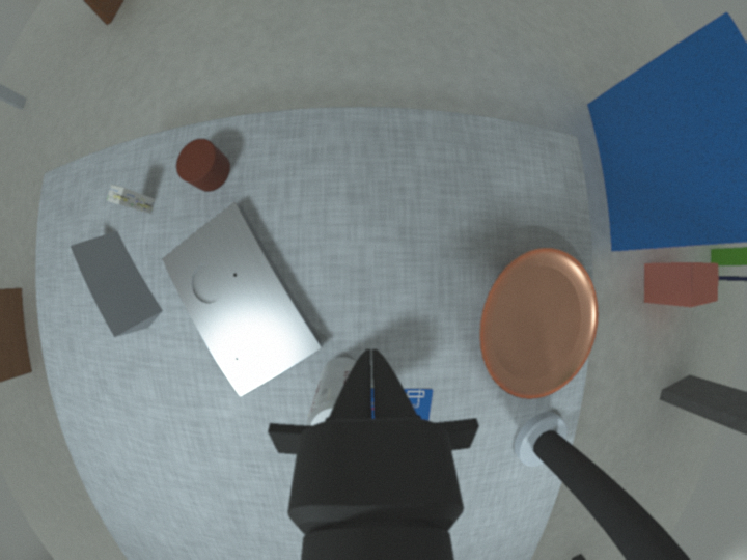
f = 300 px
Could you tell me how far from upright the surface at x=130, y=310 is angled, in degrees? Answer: 29
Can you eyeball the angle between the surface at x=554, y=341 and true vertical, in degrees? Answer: 90
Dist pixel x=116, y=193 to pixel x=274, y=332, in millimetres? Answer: 261
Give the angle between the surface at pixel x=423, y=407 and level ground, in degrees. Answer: 0
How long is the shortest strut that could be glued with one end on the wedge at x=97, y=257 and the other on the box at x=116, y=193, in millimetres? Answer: 51
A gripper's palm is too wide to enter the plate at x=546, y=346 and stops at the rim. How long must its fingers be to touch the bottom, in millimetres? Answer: 16
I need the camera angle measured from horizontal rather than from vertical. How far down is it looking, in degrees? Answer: 86
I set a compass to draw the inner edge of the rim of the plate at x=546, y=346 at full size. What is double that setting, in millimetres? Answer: 201
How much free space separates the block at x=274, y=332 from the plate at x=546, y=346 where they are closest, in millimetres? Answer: 183
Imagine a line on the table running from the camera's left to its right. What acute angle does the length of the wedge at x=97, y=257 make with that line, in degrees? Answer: 50
